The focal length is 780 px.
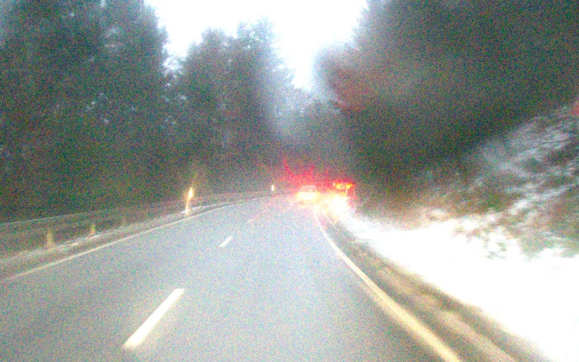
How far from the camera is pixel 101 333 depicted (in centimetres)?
805

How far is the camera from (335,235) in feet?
84.5

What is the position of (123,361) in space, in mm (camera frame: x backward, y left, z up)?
(-6861, 1464, -1513)

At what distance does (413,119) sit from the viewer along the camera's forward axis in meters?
43.9

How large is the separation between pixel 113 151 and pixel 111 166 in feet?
4.82

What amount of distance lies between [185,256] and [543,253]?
7562mm

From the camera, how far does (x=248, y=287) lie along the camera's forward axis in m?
12.0

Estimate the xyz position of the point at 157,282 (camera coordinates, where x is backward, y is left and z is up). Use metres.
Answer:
(-12.05, 2.05, -1.50)

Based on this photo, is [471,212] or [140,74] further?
[140,74]

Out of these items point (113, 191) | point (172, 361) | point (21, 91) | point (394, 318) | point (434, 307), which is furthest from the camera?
point (113, 191)

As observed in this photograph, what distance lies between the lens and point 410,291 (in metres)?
12.1

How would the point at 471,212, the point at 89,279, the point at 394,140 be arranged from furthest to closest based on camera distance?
the point at 394,140 > the point at 471,212 > the point at 89,279

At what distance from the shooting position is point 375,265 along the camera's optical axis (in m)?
16.2

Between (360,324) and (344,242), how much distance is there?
13571 mm

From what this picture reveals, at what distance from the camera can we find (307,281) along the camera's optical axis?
1286 cm

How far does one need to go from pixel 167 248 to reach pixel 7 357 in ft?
41.1

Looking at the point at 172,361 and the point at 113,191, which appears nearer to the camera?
the point at 172,361

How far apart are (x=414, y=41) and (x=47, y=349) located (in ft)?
89.3

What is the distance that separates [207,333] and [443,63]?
29.2 meters

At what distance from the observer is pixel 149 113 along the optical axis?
58.8 metres

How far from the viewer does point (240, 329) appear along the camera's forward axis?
8384 mm

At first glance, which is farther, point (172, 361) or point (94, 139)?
point (94, 139)

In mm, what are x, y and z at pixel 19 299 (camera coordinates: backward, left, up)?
(-10217, 3548, -1480)
